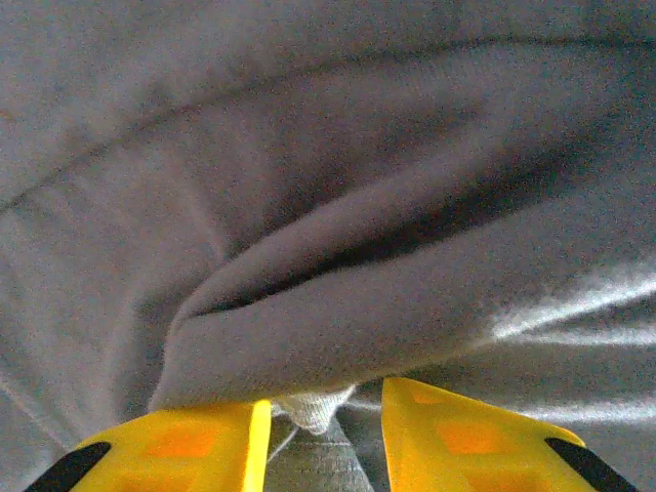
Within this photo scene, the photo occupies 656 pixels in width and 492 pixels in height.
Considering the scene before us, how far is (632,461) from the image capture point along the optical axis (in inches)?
3.86

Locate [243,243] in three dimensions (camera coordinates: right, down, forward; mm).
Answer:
(-18, -1, 91)

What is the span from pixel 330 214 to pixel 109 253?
6.7 centimetres

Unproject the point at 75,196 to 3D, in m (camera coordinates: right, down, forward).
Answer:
(-0.063, -0.013, 0.102)

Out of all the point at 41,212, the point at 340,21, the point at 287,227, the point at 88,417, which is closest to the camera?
the point at 340,21

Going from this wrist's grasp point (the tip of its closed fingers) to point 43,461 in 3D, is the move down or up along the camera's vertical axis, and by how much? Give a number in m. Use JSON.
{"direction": "down", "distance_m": 0.046}

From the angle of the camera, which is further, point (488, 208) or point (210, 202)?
point (210, 202)

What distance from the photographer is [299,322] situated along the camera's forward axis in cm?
7.3

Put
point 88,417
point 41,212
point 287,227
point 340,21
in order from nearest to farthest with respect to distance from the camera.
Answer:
point 340,21
point 287,227
point 41,212
point 88,417

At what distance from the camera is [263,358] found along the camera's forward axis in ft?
0.24

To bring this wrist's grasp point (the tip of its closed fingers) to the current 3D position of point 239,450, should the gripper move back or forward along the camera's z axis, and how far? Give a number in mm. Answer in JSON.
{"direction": "back", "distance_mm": 29}

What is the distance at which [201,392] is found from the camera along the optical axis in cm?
7.4

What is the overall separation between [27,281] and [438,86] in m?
0.13

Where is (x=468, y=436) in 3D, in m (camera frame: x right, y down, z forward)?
(0.026, 0.033, 0.070)

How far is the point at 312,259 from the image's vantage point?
7.9 centimetres

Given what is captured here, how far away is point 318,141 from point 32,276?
10.2 centimetres

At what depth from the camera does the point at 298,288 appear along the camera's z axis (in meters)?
0.08

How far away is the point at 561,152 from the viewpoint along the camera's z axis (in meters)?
0.06

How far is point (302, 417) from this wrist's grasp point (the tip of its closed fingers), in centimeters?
0.7

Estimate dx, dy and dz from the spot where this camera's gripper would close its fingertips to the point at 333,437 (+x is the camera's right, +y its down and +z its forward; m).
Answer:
(0.002, 0.016, 0.015)

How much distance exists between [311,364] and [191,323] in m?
0.03

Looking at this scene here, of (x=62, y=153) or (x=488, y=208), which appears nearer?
(x=488, y=208)

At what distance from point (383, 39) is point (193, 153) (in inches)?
1.75

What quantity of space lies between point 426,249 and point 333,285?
18 millimetres

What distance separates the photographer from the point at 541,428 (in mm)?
66

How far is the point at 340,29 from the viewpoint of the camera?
0.06 metres

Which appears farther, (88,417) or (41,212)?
(88,417)
